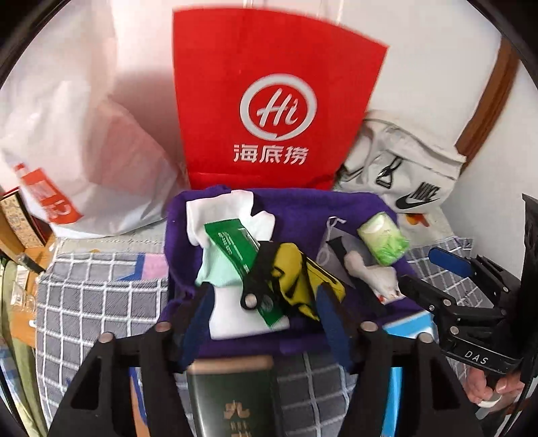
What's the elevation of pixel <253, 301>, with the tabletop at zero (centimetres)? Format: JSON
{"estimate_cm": 6.1}
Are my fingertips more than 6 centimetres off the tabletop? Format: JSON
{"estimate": true}
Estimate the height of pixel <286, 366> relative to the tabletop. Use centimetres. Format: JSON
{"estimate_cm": 0.0}
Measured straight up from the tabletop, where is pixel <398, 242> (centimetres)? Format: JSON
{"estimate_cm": 5.1}
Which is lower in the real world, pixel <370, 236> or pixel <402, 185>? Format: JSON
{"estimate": "pixel <370, 236>"}
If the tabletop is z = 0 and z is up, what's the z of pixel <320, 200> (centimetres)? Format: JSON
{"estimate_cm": 2.7}
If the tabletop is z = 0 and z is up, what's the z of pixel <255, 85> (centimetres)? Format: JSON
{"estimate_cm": 18.2}
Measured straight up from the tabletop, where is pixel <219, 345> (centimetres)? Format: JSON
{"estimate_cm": 3.4}
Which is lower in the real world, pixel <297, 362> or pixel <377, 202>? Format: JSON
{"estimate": "pixel <297, 362>"}
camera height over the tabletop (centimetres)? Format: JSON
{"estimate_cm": 24.6}
